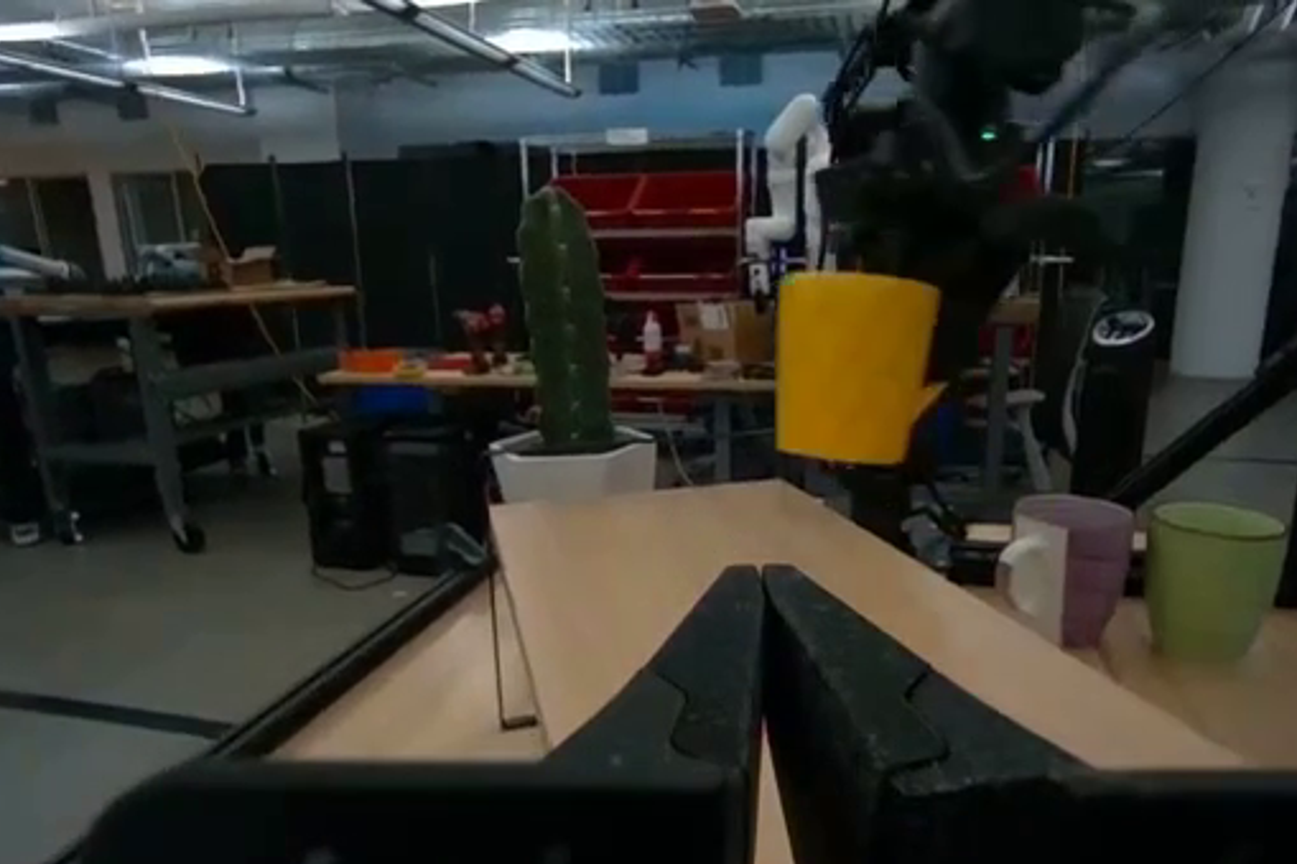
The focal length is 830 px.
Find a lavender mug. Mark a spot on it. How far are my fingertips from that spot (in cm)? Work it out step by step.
Where the fingertips would meet: at (775, 610), depth ≈ 11.0 cm
Lavender mug: at (1063, 559), depth ≈ 59.6 cm
Forward = object depth − fingertip depth = 59.6 − 11.0 = 48.6 cm
Right of the fingertips ≈ 25.5 cm
Down from the fingertips ≈ 4.8 cm
Total distance = √(forward² + right² + down²) = √(48.6² + 25.5² + 4.8²) = 55.1 cm
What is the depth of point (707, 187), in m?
3.894
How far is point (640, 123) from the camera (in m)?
4.721
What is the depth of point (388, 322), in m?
4.114
